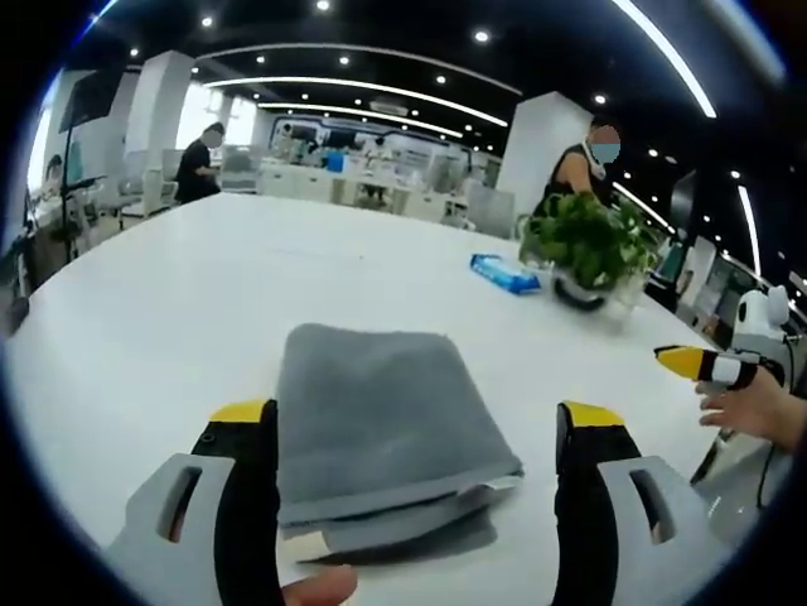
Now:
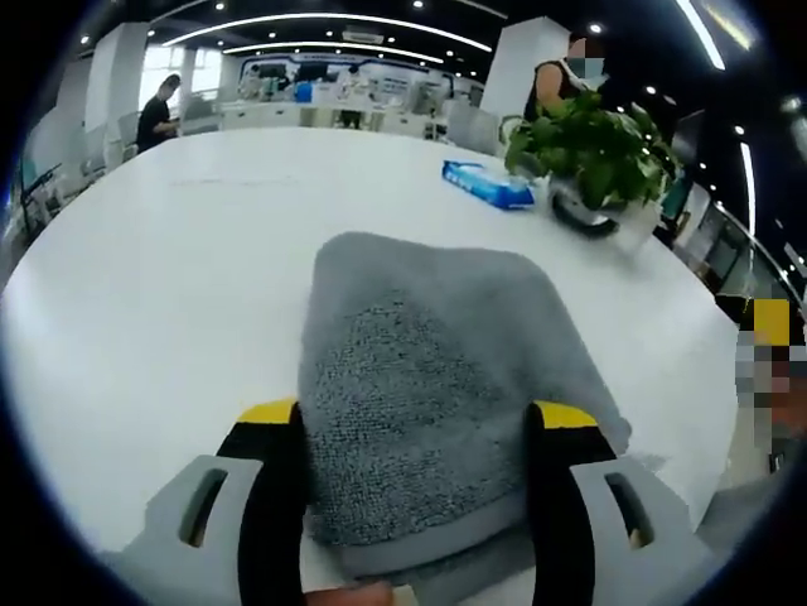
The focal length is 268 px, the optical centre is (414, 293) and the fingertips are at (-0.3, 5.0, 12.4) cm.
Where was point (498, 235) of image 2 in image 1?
[512, 315]
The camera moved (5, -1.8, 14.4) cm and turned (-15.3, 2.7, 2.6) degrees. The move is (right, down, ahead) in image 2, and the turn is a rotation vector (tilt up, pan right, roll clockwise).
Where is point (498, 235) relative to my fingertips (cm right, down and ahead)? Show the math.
Same point in image 1: (512, 315)
Lens distortion: small
With the camera's turn undone = (512, 315) rotated by (15.3, -2.7, -2.6) degrees = (499, 239)
Disparity in y = 239 - 235 = 4 px, too small to triangulate
Estimated depth: about 33.4 cm
Right of the camera: about 11.1 cm
Down from the camera: about -7.5 cm
From the fingertips = (right, down, depth) - fingertips = (11.1, -7.5, 33.4) - (-0.3, 5.0, 12.4) = (11.4, -12.5, 21.0) cm
Between the fingers? no
